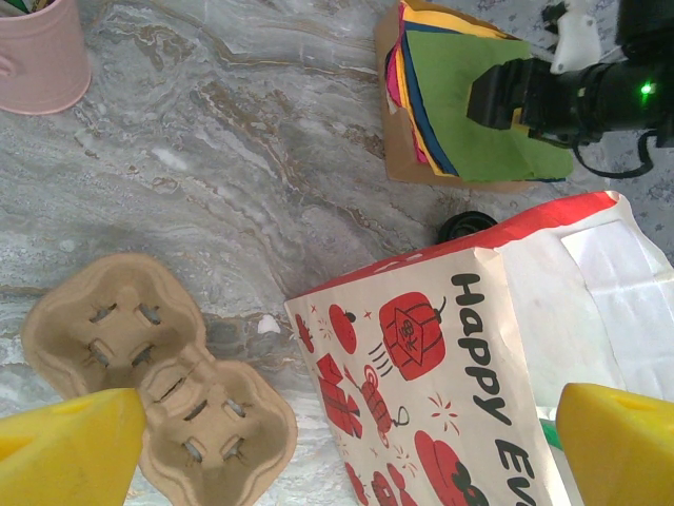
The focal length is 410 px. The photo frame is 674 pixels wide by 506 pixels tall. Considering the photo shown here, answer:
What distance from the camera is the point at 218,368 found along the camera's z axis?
1.051 feet

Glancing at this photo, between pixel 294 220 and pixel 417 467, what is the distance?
25.4cm

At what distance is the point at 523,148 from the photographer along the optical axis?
504 mm

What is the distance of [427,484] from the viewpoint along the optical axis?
255mm

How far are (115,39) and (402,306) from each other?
372mm

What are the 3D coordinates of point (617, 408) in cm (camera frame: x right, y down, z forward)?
(5.1, 2.9, 7.5)

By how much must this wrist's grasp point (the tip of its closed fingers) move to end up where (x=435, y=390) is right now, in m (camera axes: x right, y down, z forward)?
(0.048, 0.037, 0.125)

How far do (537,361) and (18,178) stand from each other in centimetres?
43.4

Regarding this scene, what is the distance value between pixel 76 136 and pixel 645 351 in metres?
0.456

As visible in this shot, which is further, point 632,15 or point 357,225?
point 357,225

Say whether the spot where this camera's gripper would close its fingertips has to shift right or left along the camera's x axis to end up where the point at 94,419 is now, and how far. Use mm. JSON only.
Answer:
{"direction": "left", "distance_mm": 48}

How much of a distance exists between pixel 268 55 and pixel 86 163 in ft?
0.722

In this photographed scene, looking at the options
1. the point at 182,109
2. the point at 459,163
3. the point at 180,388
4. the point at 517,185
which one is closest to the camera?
the point at 180,388

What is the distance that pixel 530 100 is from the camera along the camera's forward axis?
388 millimetres

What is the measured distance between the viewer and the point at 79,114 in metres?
0.357

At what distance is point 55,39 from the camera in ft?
0.931

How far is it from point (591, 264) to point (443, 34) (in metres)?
0.361

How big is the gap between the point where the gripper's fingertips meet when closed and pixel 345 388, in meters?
0.255

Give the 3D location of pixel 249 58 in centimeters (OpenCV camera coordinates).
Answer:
(-10.0, -20.9, 44.0)

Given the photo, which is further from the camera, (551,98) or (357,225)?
(357,225)

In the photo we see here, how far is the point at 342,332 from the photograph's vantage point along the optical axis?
11.95 inches

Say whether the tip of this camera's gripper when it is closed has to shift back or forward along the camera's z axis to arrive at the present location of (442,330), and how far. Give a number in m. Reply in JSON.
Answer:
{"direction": "forward", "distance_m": 0.109}

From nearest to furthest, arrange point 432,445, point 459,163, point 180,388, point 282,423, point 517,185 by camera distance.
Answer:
point 432,445 < point 180,388 < point 282,423 < point 459,163 < point 517,185

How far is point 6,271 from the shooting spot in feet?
1.028

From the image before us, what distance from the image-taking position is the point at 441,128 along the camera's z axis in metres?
0.460

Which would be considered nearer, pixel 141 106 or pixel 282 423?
pixel 282 423

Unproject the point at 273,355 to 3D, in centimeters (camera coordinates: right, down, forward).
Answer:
(-6.4, 9.5, 38.6)
